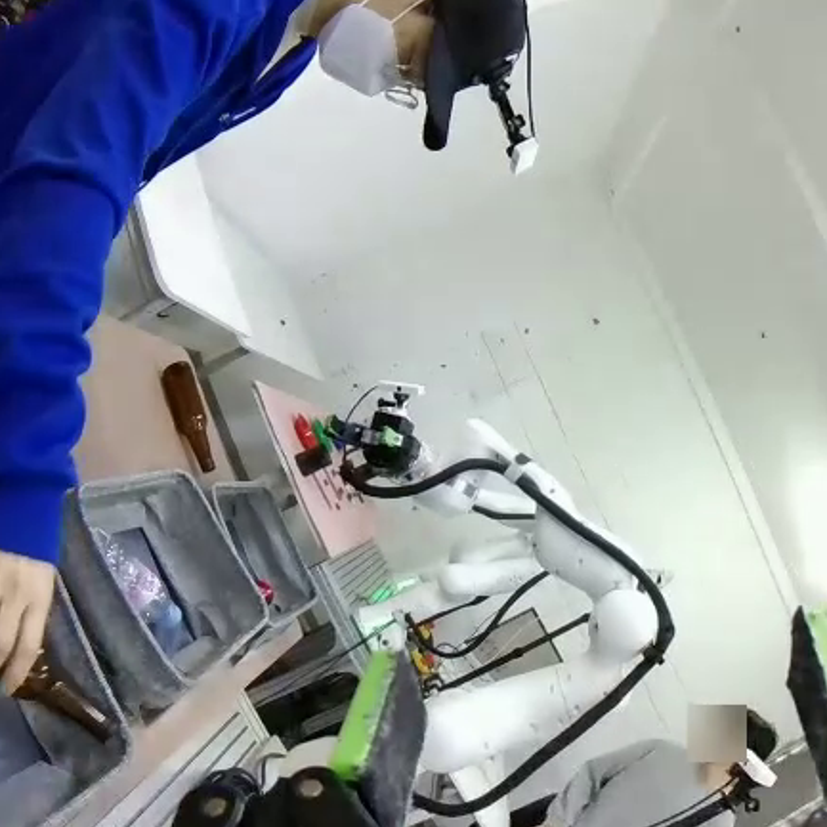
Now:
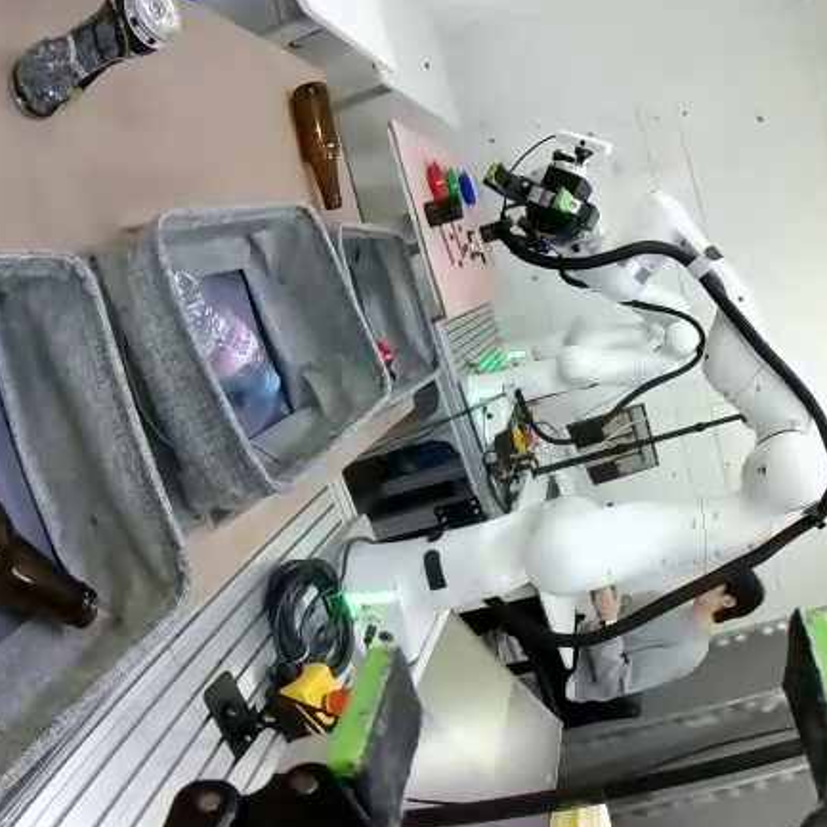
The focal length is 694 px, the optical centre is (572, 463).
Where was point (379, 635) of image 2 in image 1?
out of view
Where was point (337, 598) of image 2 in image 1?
hidden
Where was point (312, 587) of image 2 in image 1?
hidden
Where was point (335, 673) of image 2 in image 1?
out of view
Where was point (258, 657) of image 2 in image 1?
out of view
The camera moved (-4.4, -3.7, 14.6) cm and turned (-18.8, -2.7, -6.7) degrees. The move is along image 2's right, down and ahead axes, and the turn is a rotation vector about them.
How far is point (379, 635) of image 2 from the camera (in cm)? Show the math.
Same point in image 1: out of view, so can't triangulate
Depth by eye ≈ 96.1 cm
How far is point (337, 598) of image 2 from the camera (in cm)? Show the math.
Same point in image 1: hidden, so can't triangulate
Depth by eye ≈ 89.8 cm
